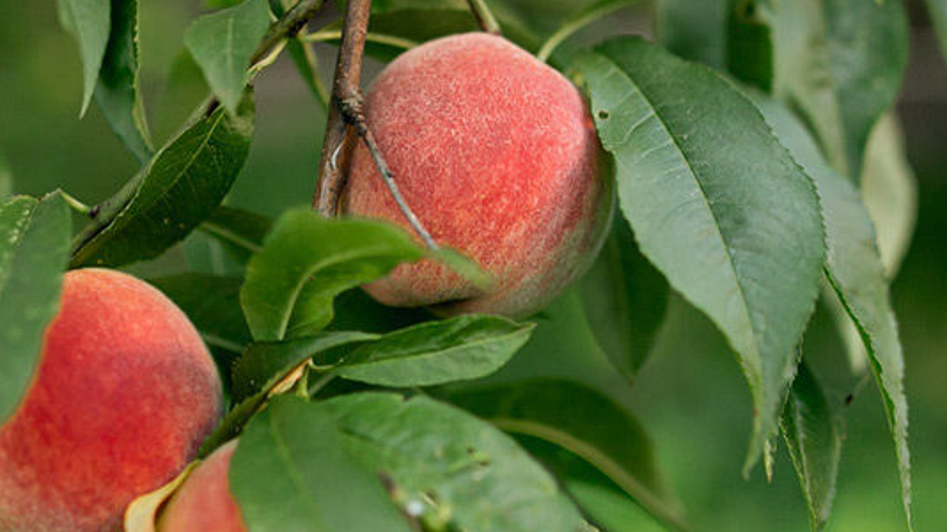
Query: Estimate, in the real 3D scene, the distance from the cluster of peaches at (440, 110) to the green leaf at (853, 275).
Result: Straight-line distance, the cluster of peaches at (440, 110) to the green leaf at (853, 275): 10.9 cm.
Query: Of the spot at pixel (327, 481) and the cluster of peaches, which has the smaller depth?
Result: Of the spot at pixel (327, 481) and the cluster of peaches, the one in front from the camera's view is the spot at pixel (327, 481).
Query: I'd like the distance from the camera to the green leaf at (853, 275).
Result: The z-distance from the camera to the green leaf at (853, 275) is 49.5 cm.
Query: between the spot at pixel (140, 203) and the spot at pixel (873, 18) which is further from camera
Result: Between the spot at pixel (140, 203) and the spot at pixel (873, 18), the more distant from the lens is the spot at pixel (873, 18).
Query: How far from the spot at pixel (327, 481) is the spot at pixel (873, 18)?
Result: The distance separating the spot at pixel (873, 18) and the spot at pixel (327, 481) is roughly 30.3 cm.
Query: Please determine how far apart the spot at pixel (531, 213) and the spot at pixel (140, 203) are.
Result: Measured in 3D, the distance from the spot at pixel (531, 213) to the spot at pixel (140, 203) is 9.3 cm.
